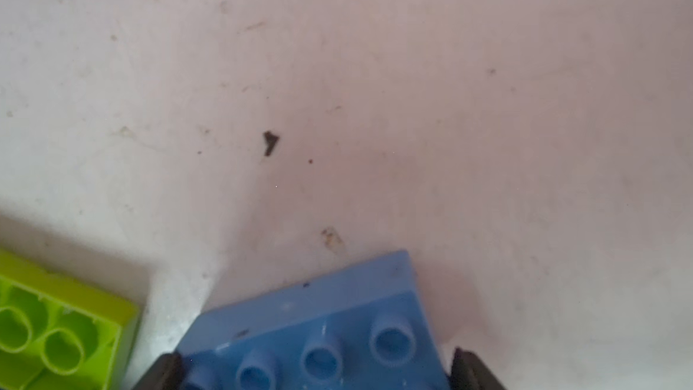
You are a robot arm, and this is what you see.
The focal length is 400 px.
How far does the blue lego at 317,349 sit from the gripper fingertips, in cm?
1.2 centimetres

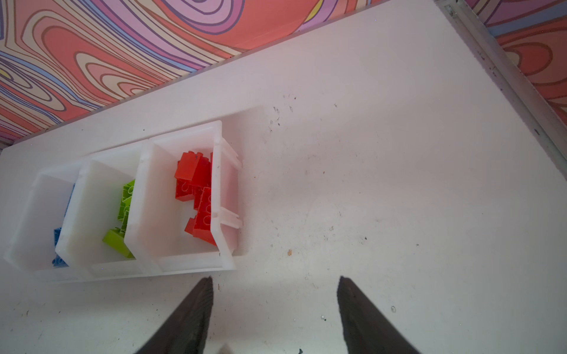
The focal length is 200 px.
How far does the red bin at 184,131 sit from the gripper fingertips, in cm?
25.6 centimetres

